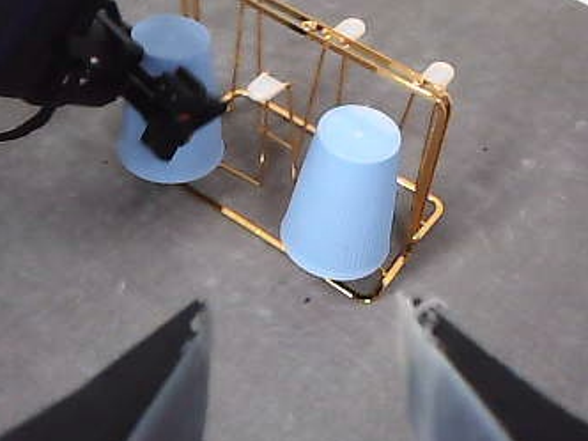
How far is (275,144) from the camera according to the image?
70.3 centimetres

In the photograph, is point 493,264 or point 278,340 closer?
point 278,340

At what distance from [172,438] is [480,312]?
1.746 ft

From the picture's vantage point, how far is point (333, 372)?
0.571 m

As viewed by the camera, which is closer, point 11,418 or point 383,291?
point 11,418

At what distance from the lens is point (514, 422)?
0.301ft

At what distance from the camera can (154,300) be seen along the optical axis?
0.595 meters

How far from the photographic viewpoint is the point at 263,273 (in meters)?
0.618

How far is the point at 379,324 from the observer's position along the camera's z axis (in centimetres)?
59.8

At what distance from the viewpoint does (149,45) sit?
53.0cm

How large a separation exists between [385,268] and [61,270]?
0.246 meters

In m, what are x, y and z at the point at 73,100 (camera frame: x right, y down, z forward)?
(-0.137, -0.075, 0.498)

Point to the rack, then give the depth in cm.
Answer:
[346, 38], 54.2 cm

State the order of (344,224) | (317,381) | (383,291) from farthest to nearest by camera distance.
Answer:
(383,291) > (317,381) > (344,224)

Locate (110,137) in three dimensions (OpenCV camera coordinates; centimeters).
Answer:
(-15.8, -7.2, 69.1)

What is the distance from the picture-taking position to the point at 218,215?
0.649 meters

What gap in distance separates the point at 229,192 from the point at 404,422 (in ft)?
0.771

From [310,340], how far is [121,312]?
13.8 centimetres
